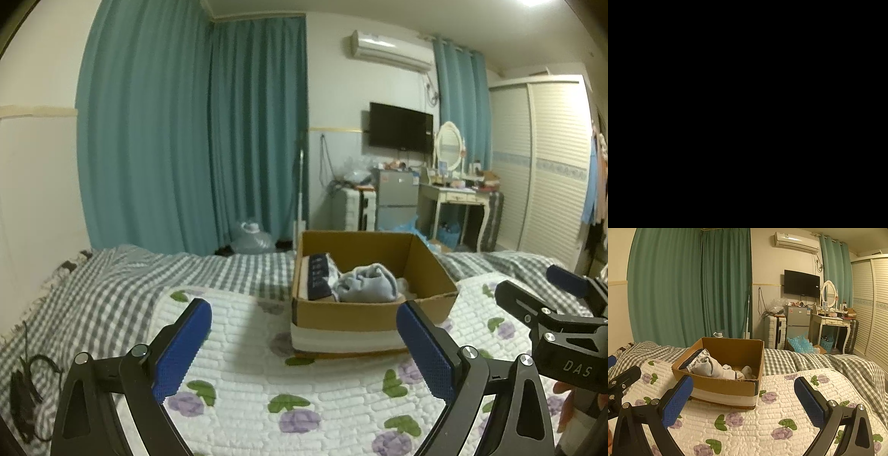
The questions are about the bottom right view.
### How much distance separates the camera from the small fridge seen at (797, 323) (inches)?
It's about 69.0 inches away.

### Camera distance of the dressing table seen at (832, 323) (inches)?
About 64.4 inches.

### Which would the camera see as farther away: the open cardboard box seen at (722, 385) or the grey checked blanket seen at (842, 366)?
The grey checked blanket lies farther out.

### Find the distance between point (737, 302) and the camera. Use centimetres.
Its depth is about 206.7 centimetres.

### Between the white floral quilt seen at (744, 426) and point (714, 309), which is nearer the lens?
The white floral quilt seen at (744, 426) is closest.

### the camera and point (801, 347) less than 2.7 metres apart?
Yes.

